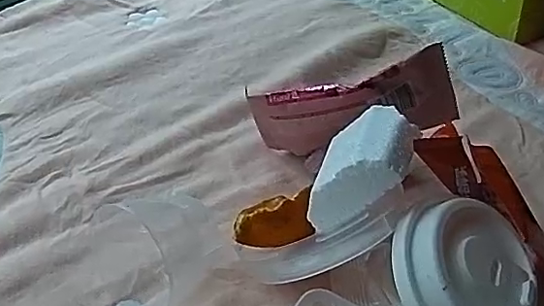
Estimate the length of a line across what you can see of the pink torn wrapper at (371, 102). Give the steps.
Real size ≈ 12.7 cm
Opposite edges: (259, 132), (450, 81)
Apparent size = √((450 - 259)² + (132 - 81)²) = 198 px
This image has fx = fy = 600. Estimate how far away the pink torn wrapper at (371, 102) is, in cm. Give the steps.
Depth = focal length × real size / apparent size = 600 × 12.7 / 198 = 38.5 cm
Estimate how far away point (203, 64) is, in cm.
49.9
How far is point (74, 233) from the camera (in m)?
0.36
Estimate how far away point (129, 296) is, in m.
0.32
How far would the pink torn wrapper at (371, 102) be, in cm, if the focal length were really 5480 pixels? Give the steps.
Depth = focal length × real size / apparent size = 5480 × 12.7 / 198 = 351.5 cm
